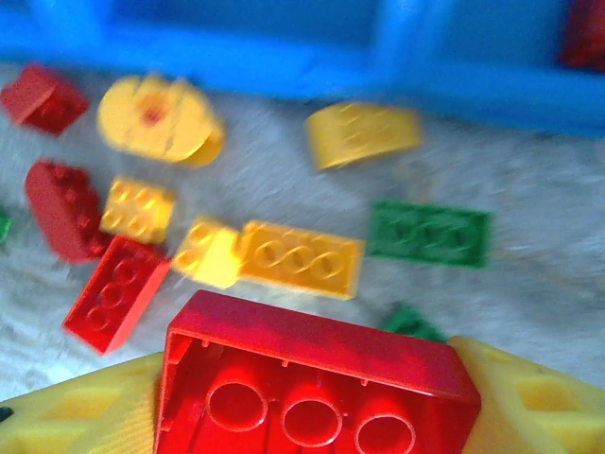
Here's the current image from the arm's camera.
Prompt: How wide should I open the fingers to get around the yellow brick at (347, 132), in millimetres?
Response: About 29 millimetres.

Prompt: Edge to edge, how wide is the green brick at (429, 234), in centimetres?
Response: About 3.1 centimetres.

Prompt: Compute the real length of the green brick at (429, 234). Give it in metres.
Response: About 0.063 metres.

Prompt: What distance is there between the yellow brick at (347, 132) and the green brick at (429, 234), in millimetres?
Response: About 71 millimetres.

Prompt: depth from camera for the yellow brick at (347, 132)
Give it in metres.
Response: About 0.203 metres.

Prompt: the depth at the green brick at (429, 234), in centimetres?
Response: About 19.9 centimetres.

